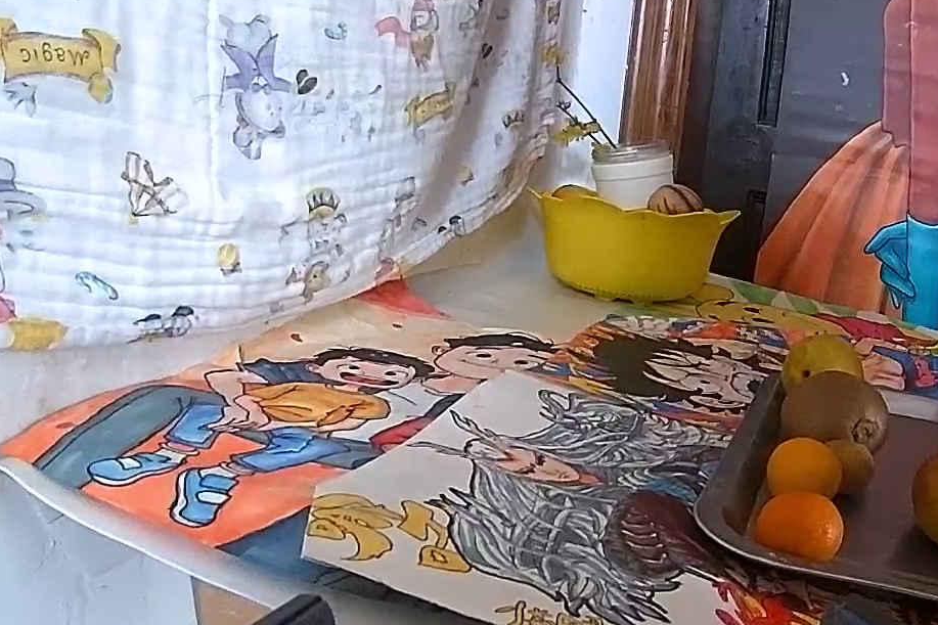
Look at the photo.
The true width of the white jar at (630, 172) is 0.078 m.
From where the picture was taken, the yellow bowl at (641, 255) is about 0.698 m away.
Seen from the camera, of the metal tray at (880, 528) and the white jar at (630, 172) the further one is the white jar.
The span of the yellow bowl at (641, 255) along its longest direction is 0.164 m.
